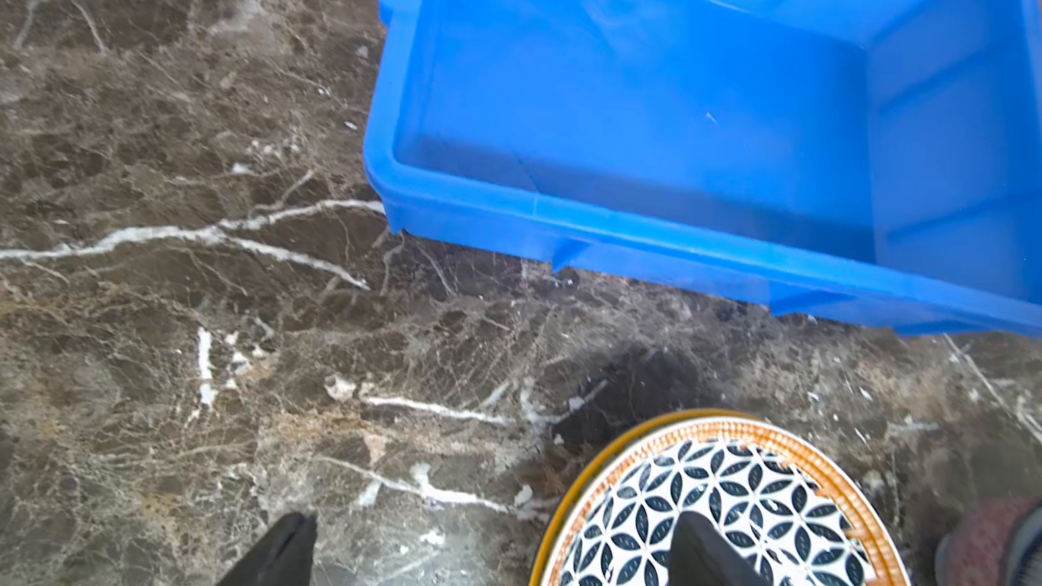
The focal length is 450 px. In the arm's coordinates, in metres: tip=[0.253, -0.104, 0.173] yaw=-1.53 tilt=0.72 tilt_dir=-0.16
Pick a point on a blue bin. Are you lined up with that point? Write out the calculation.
Blue bin: pixel (725, 88)
Spot straight below the gripper: (430, 454)
Gap right in the picture: about 0.206 m
Gap up in the picture: about 0.234 m
Picture right, in the arm's axes = (cos(yaw), sin(yaw)) = (cos(-1.53), sin(-1.53)) = (0.041, -0.999)
Picture up, in the arm's axes = (-sin(yaw), cos(yaw)) = (0.999, 0.041)
Move = gap right * picture right + gap up * picture up = 0.206 * (0.041, -0.999) + 0.234 * (0.999, 0.041) = (0.242, -0.196) m
New position = tip + move = (0.253, -0.104) + (0.242, -0.196) = (0.495, -0.300) m
Length of the move = sqrt(0.242^2 + (-0.196)^2) = 0.311 m
Lined up (within 0.02 m)? 0.311 >= 0.02, so no
